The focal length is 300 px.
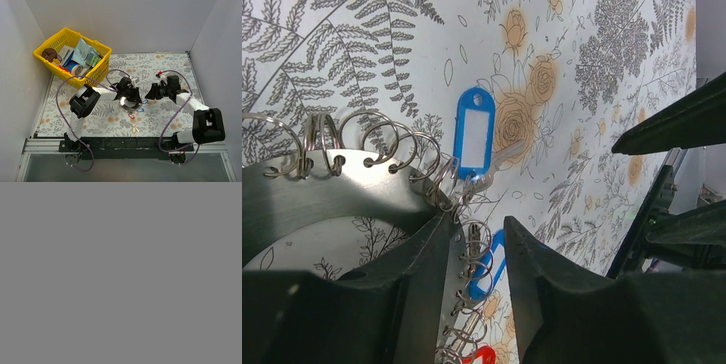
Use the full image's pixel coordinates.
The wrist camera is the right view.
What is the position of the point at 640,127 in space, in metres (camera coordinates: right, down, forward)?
(0.064, -0.023, 0.116)

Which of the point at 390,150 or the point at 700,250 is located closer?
the point at 390,150

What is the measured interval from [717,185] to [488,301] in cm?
66.2

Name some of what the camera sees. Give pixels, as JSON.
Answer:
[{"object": "keyring", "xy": [333, 190]}]

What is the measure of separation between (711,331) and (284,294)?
0.146ft

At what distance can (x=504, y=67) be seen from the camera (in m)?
0.17

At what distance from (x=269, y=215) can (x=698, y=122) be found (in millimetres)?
161

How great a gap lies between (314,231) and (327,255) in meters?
0.01

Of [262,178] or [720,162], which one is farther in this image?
[720,162]

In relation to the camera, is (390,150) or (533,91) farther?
(533,91)

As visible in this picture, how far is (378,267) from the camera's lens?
8.0cm

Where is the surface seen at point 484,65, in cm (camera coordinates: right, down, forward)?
(0.4, -6.4, 15.9)

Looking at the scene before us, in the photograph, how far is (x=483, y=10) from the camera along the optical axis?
0.15 meters

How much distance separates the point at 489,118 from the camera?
0.527 feet

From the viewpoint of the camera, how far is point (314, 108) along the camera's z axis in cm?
10.8

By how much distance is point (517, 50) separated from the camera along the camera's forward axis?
0.17 meters

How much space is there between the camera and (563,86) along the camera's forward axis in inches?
8.38

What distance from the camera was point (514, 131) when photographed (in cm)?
18.4
